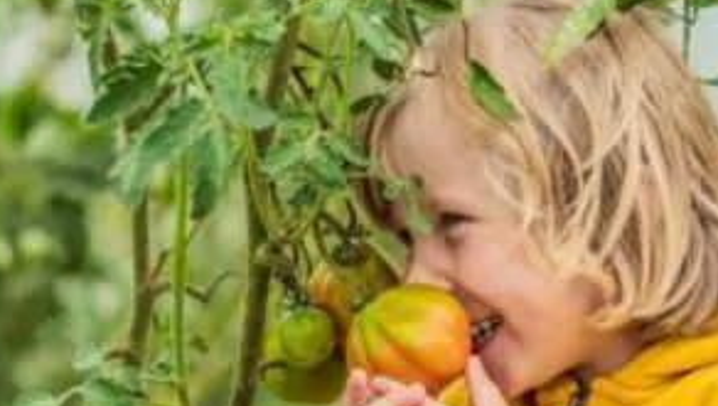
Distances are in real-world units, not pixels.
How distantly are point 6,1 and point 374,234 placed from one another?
169cm

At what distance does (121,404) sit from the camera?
1.31m

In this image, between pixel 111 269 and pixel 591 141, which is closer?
pixel 591 141

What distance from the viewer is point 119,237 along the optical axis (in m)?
5.04

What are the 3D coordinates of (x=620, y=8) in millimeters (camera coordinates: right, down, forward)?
(150, -111, 1402)

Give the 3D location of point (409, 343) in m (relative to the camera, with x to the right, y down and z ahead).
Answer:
(0.03, 0.08, 1.32)

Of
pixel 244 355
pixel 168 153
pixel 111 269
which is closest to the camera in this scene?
pixel 168 153

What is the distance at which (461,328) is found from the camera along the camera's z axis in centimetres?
133

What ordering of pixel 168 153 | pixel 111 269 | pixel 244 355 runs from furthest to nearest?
pixel 111 269, pixel 244 355, pixel 168 153

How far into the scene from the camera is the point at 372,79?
1.59 meters

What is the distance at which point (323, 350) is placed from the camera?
1.40 meters

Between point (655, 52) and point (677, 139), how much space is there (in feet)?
0.18

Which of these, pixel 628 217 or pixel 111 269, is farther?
pixel 111 269

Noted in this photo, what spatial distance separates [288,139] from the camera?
1250 millimetres

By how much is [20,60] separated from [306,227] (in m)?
3.60

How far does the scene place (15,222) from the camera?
3054mm

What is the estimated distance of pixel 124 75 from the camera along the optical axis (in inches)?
48.4

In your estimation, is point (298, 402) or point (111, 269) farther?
point (111, 269)

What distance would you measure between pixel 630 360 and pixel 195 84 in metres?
0.41

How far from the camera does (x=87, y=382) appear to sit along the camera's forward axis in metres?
1.32

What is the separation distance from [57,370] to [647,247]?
9.91 ft

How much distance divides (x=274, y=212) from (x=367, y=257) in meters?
0.10

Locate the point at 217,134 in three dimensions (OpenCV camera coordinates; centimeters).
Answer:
(-7, -3, 119)
